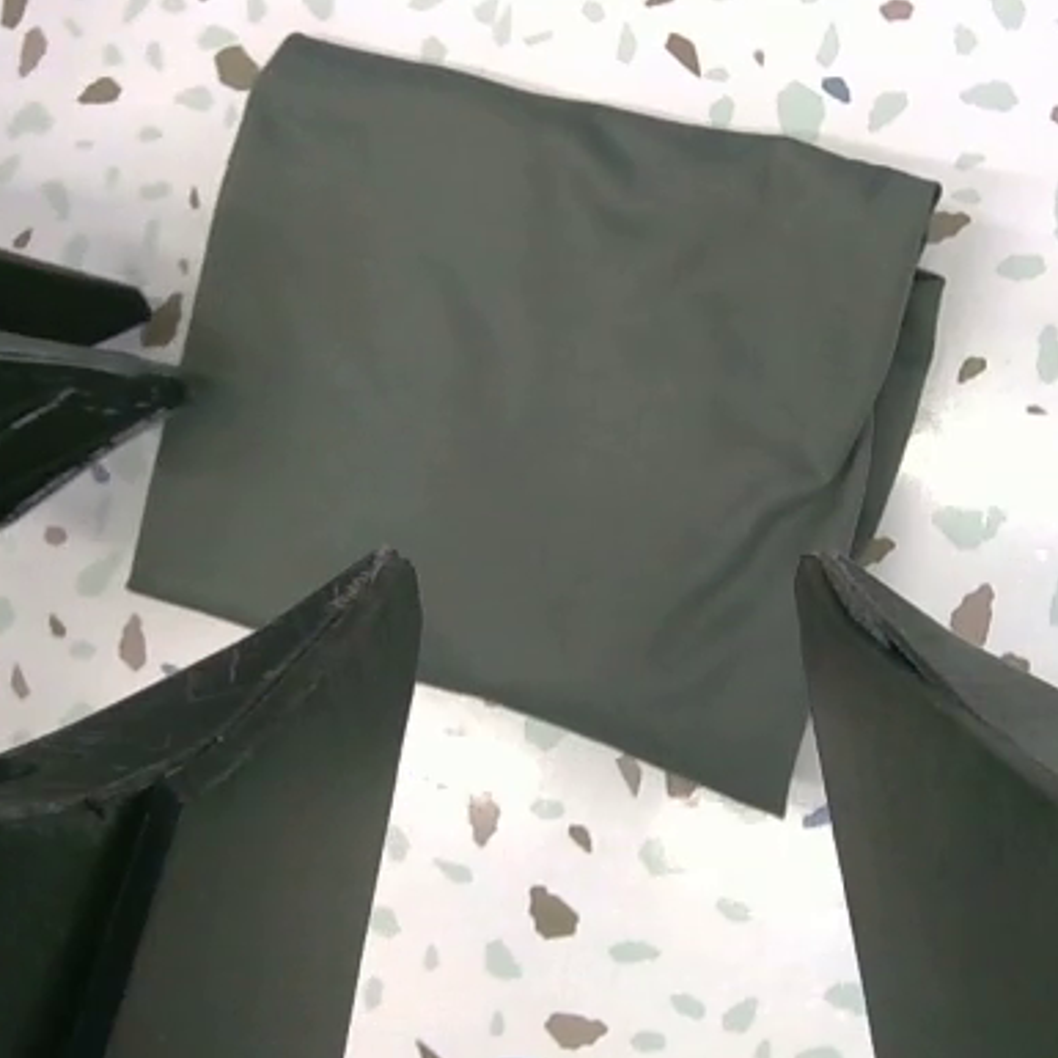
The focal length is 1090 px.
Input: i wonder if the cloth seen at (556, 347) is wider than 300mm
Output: no
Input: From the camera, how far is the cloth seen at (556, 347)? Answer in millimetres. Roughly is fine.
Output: 369mm
